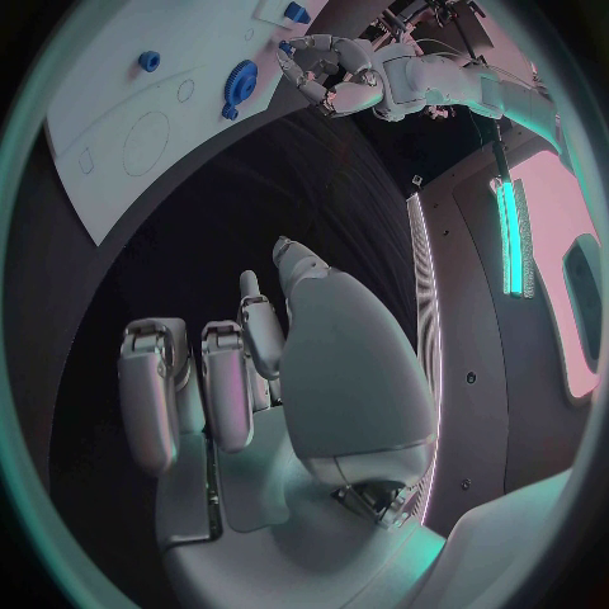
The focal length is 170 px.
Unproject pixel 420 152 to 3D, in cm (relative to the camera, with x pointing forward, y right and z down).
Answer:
(177.0, 176.7, -177.8)

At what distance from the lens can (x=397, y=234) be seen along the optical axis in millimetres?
1734

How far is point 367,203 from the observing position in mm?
1371

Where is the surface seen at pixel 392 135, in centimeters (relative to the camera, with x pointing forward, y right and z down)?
(175.5, 129.9, -190.4)

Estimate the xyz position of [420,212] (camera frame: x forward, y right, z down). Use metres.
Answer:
(2.088, 1.828, -1.111)

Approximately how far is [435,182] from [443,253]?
1.162m

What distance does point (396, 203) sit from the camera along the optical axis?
199.0 cm

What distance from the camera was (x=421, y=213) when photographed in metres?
2.056

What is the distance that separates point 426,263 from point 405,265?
1.340ft

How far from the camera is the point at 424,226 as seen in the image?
1.962 metres

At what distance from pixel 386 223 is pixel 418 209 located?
1.233 metres

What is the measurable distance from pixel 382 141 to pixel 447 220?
4.132 feet

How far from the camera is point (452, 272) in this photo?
142.5cm

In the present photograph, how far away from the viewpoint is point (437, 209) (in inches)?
71.11

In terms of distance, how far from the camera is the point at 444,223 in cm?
164.9

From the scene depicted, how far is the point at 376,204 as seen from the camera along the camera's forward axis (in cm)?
149.4

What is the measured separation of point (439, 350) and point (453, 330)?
8.39 inches
